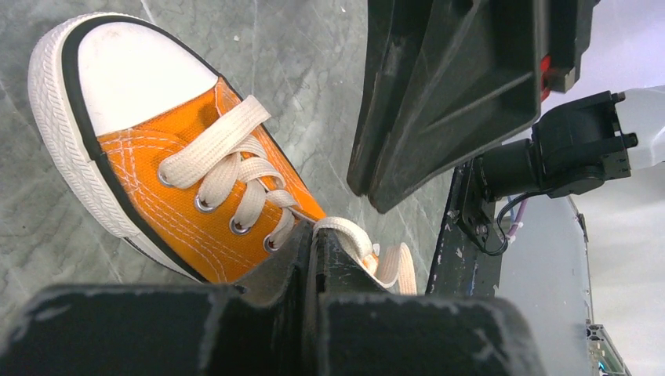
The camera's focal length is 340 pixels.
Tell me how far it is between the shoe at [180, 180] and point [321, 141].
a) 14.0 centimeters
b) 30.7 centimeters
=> a) 14.0 centimeters
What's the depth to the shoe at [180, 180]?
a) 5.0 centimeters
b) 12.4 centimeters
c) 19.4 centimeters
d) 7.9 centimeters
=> b) 12.4 centimeters
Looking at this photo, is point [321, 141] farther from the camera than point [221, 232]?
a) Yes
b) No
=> a) Yes
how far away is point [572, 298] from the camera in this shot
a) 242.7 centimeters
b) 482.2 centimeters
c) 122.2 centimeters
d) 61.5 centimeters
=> d) 61.5 centimeters
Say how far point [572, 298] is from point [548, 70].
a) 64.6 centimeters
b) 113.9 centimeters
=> a) 64.6 centimeters
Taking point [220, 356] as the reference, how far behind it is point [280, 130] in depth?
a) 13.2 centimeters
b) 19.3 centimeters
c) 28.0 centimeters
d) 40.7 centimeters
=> b) 19.3 centimeters
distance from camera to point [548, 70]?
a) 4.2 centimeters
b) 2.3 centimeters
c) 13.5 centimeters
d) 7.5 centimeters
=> c) 13.5 centimeters
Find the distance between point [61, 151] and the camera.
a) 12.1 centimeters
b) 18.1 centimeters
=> a) 12.1 centimeters
